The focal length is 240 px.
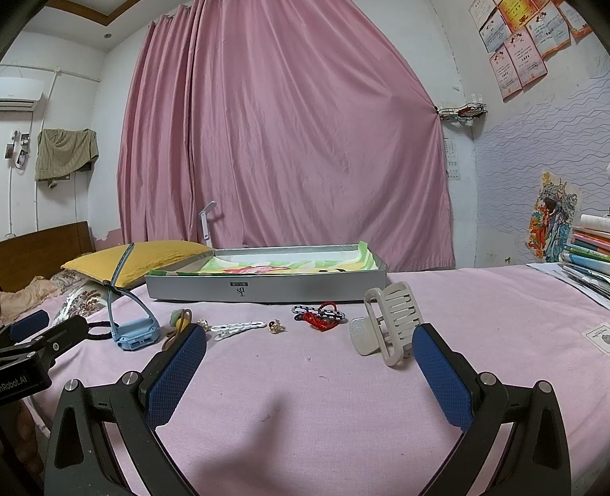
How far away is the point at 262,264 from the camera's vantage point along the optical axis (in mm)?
512

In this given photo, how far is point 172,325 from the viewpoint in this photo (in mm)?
227

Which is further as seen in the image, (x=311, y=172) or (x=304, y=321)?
(x=311, y=172)

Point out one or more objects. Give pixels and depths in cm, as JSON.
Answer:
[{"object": "clip", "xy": [390, 323], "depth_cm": 15.7}]

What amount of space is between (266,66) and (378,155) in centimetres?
95.6

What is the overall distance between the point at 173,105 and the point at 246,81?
546 millimetres

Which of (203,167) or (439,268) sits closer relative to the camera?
(439,268)

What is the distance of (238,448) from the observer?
9.6cm

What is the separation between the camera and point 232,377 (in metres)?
0.159

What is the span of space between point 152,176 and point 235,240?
2.888ft

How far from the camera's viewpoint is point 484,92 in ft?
2.868

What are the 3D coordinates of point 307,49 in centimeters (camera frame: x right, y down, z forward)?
(1.7, -131.1, 121.3)

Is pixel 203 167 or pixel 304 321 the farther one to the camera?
pixel 203 167

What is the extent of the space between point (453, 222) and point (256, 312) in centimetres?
141.4

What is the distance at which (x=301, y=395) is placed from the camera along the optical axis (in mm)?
141

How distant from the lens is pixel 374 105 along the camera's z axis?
1.196m

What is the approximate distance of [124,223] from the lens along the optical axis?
165.7 cm

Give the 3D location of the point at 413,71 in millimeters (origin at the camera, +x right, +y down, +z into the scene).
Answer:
(663, -1100, 1106)
